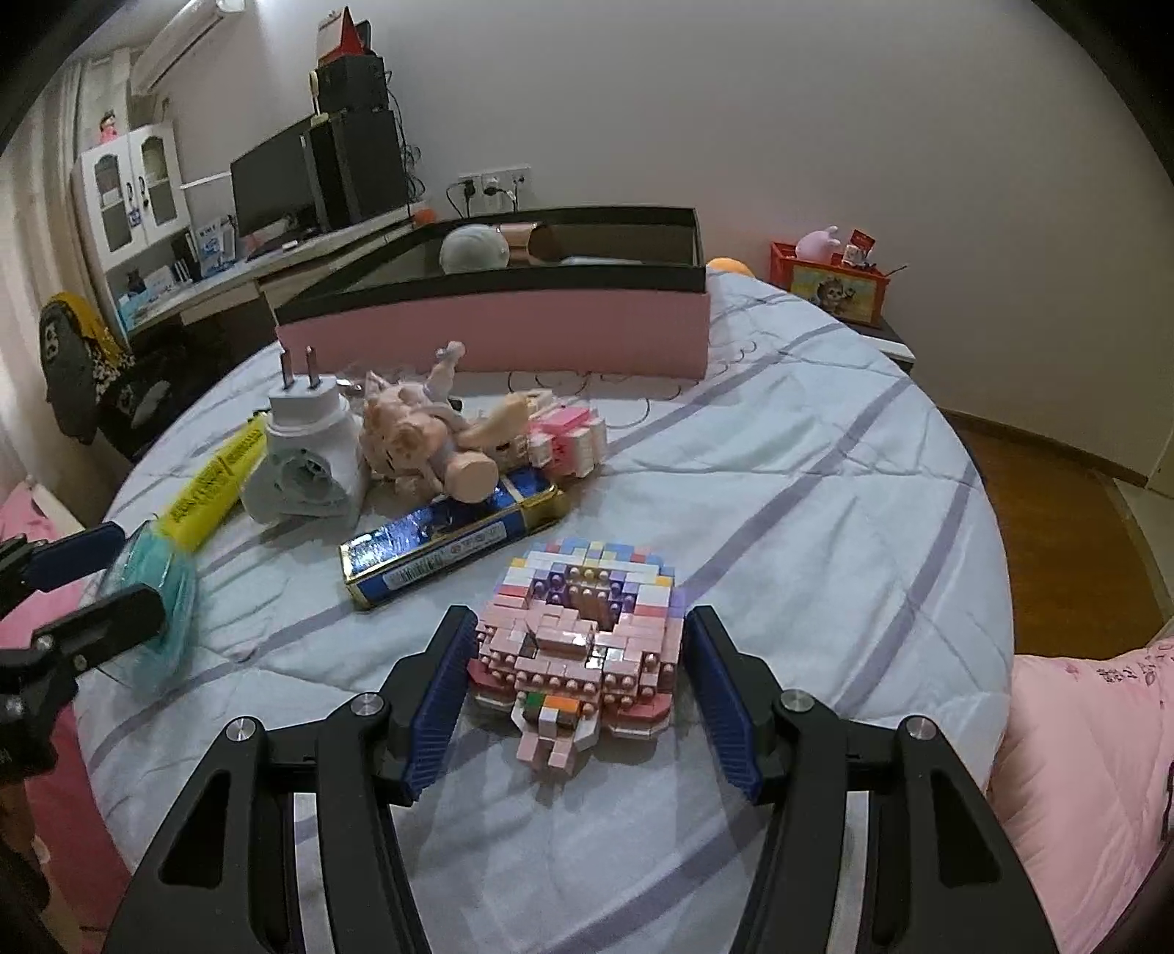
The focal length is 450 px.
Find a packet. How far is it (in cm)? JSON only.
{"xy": [454, 544], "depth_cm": 14.2}
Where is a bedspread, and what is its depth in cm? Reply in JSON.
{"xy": [806, 477], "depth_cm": 15.8}
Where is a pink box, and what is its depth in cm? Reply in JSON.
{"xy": [507, 323], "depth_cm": 22.1}
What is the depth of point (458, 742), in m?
0.10
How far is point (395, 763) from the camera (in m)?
0.07
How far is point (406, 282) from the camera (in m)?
0.21
